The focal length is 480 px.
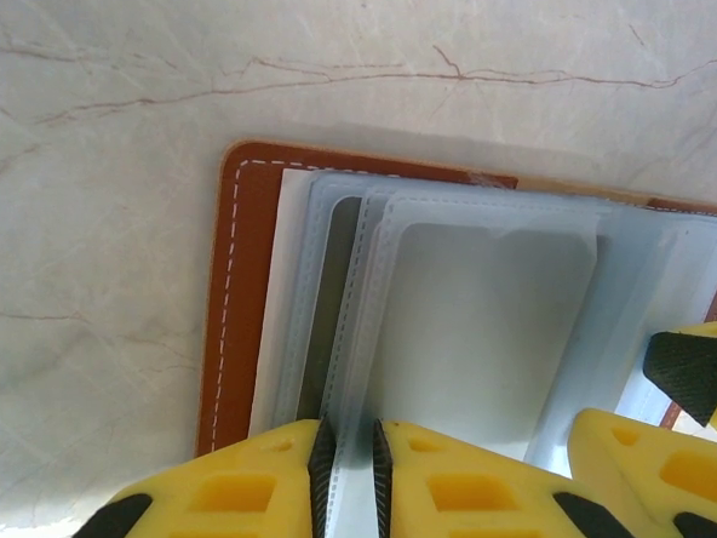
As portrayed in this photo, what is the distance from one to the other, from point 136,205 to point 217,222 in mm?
12

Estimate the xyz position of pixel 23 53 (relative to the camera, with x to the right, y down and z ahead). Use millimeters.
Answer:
(-43, -27, 59)

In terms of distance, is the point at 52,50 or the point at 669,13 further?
the point at 669,13

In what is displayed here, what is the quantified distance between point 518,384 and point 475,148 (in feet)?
0.196

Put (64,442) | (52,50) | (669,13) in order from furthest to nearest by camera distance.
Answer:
(669,13) > (64,442) > (52,50)

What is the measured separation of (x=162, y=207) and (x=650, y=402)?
15.9 centimetres

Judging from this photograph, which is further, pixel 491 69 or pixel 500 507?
pixel 491 69

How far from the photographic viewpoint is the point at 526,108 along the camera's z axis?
95 mm

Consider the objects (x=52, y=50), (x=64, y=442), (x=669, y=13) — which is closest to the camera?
(x=52, y=50)

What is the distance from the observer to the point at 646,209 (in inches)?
4.82

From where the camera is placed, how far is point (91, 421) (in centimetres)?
8.1

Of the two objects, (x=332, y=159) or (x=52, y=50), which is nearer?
(x=52, y=50)

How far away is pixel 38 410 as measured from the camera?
77 mm

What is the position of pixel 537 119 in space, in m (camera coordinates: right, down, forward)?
(0.037, -0.031, 0.097)

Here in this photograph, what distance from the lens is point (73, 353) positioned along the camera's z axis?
0.076 metres

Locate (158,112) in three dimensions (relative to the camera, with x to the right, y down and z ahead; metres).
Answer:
(-0.029, -0.023, 0.068)

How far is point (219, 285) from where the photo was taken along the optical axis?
0.080m

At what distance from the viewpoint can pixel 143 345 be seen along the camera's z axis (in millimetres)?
80

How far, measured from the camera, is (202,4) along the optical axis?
65 mm

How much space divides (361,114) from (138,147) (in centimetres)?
3.6

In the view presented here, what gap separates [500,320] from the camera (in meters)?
0.107

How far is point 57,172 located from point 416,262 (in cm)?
6.0

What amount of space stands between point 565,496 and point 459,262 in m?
0.046
